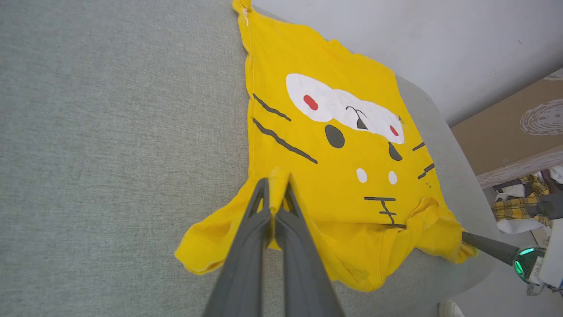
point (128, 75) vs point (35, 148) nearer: point (35, 148)
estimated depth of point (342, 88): 13.5 in
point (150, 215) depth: 6.2 in
